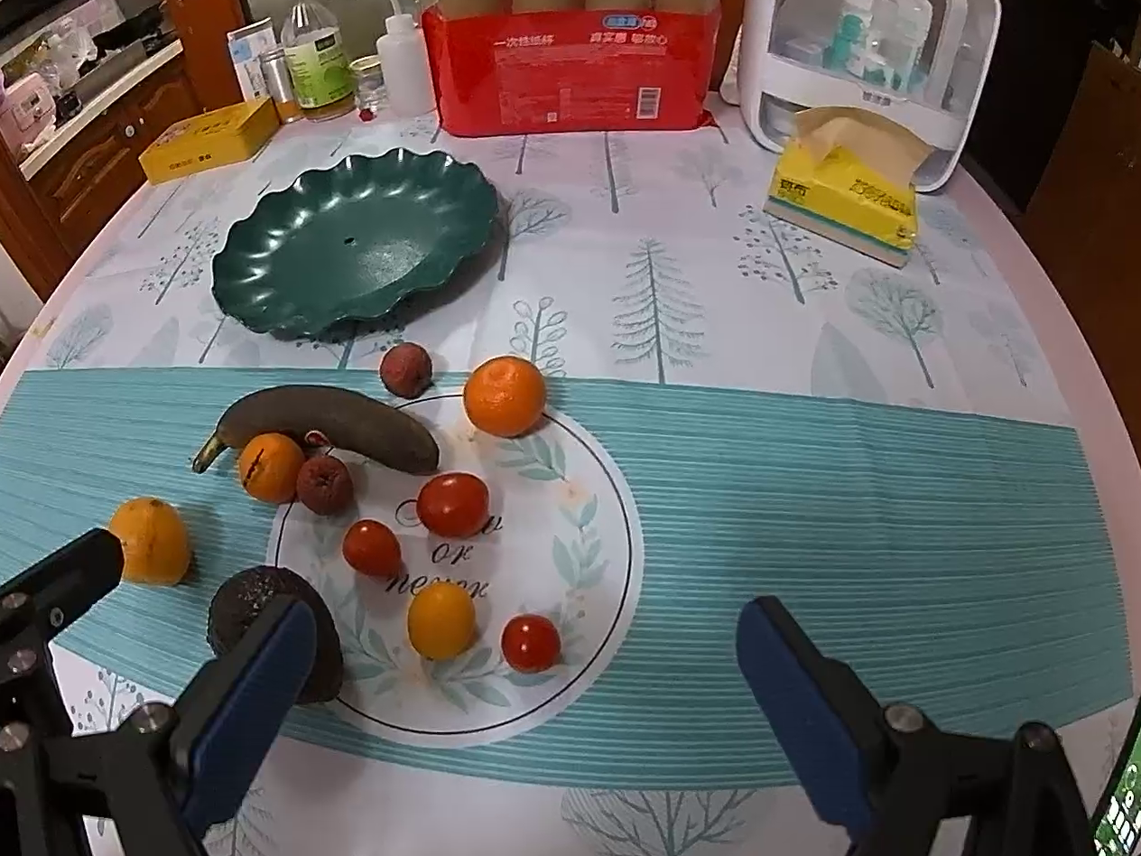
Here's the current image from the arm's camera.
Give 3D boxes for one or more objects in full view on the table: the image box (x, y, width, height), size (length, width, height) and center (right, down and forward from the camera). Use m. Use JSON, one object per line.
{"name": "orange fruit", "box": [407, 582, 69, 78], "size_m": [0.033, 0.029, 0.027], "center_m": [-0.057, 0.091, 0.237]}
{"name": "red tomato", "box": [341, 519, 61, 59], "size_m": [0.026, 0.025, 0.023], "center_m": [-0.096, 0.062, 0.258]}
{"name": "red tomato", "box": [416, 472, 73, 66], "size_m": [0.033, 0.028, 0.027], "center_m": [-0.057, 0.042, 0.269]}
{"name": "orange fruit", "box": [237, 433, 68, 71], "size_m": [0.037, 0.031, 0.038], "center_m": [-0.164, 0.024, 0.273]}
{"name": "brown lychee", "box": [296, 455, 58, 61], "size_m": [0.027, 0.025, 0.028], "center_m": [-0.128, 0.034, 0.273]}
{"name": "orange fruit", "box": [463, 356, 84, 81], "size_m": [0.043, 0.037, 0.035], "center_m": [-0.036, -0.013, 0.301]}
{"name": "dark brown banana", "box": [192, 385, 248, 90], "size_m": [0.152, 0.045, 0.032], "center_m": [-0.146, 0.004, 0.290]}
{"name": "brown lychee", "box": [379, 342, 53, 57], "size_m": [0.029, 0.023, 0.027], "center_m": [-0.096, -0.030, 0.316]}

